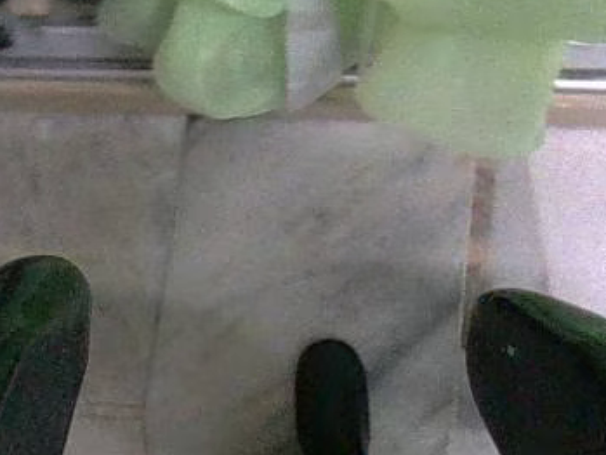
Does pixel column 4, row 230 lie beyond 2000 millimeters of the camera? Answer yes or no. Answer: No.
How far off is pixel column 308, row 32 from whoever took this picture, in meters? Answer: 0.39 meters.
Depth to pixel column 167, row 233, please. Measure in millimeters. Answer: 692 millimeters.
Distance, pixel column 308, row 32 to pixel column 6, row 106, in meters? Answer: 0.41 meters.
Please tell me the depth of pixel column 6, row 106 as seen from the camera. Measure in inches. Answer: 27 inches.
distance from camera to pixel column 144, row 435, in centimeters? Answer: 69 centimeters.
